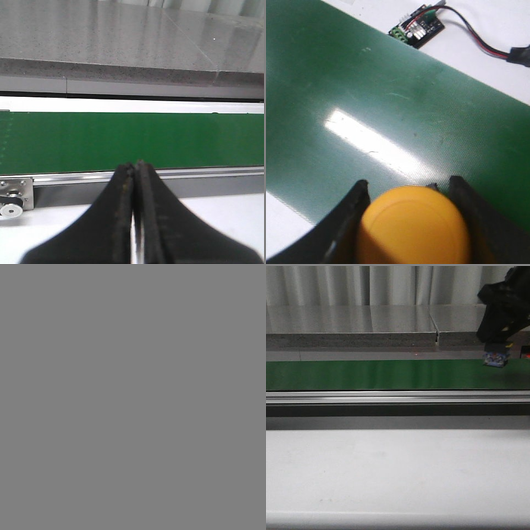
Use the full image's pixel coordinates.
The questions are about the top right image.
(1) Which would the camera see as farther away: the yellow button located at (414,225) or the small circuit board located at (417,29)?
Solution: the small circuit board
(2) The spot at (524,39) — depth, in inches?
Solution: 10.4 in
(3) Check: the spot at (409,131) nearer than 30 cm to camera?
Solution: yes
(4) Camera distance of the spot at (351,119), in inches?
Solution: 7.9 in
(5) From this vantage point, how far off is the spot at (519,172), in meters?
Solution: 0.174 m
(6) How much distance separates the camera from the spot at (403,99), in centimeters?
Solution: 19.6 cm
